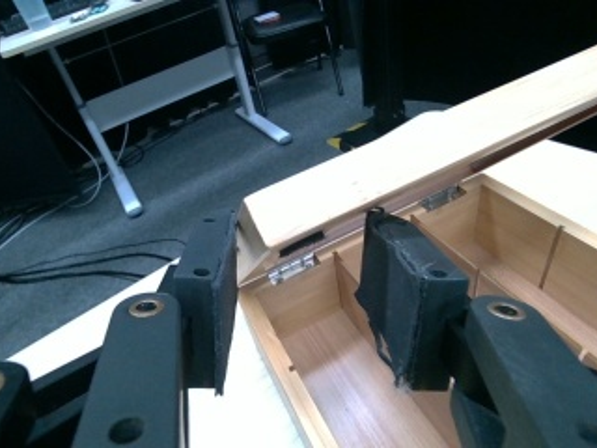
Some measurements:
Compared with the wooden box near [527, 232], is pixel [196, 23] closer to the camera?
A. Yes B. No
B.

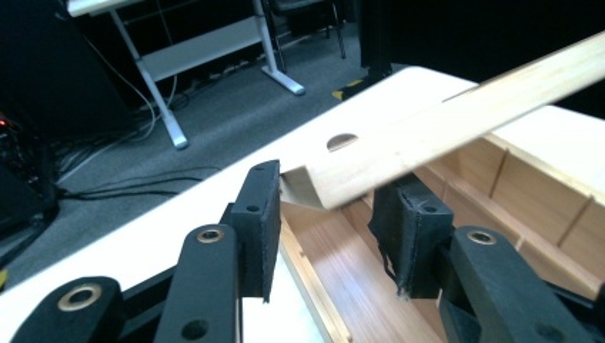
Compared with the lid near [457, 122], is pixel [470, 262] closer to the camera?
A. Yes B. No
A.

